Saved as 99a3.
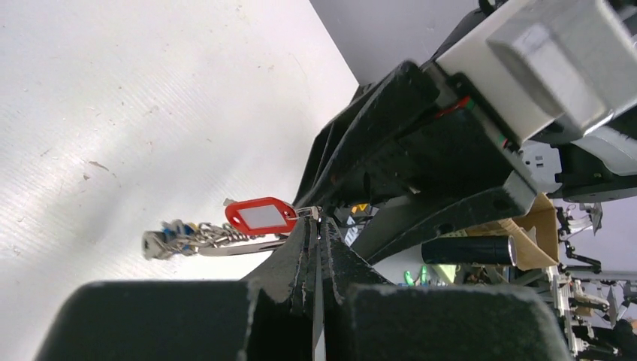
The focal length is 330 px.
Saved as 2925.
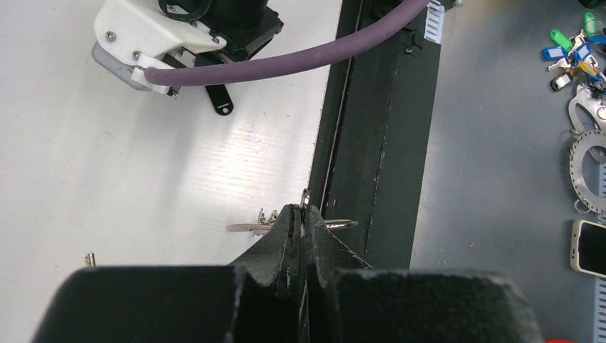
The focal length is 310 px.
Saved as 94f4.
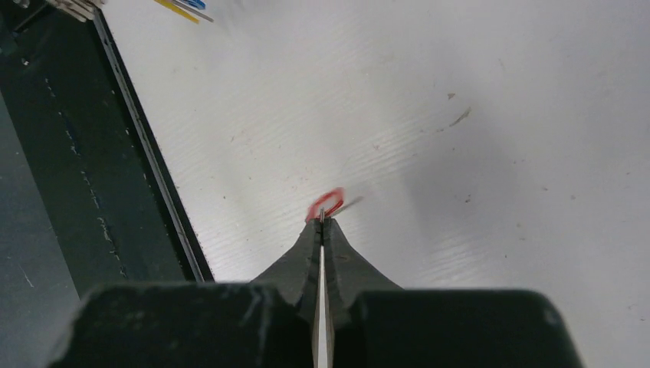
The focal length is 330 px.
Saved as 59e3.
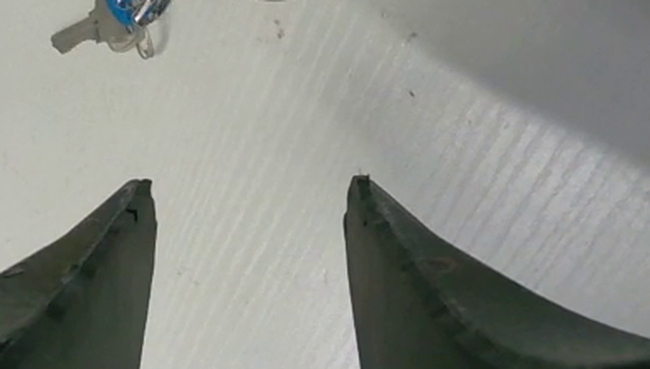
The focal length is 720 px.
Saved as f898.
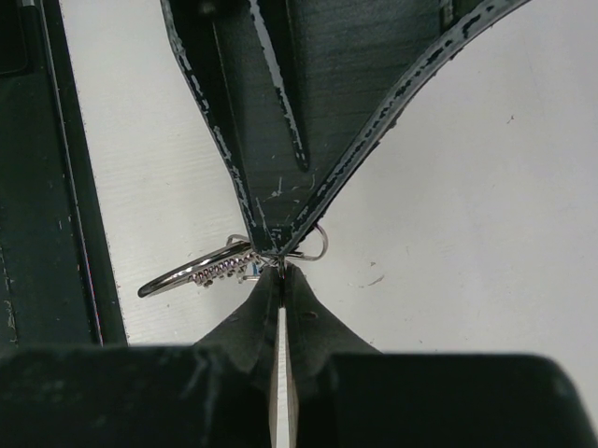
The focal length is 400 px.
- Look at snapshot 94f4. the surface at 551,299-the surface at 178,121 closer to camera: the surface at 551,299
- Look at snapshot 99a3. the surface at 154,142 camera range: 35.6 cm
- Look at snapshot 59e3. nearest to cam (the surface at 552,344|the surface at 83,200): the surface at 552,344
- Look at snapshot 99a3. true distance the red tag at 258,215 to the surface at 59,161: 23.4 cm
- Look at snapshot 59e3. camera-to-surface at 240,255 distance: 25.1 cm
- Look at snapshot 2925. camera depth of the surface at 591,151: 50.5 cm
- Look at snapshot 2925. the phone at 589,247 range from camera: 46.7 cm
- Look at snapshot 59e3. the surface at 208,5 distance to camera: 22.2 cm
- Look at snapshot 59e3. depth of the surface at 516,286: 9.5 cm
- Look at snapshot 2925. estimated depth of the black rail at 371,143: 40.9 cm
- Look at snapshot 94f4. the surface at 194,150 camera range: 28.1 cm
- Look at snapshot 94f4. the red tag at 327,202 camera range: 25.2 cm
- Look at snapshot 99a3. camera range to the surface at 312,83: 58.6 cm
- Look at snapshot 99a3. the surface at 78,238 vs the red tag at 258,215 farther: the surface at 78,238
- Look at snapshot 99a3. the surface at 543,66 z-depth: 11.3 cm
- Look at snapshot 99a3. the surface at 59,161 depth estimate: 28.9 cm
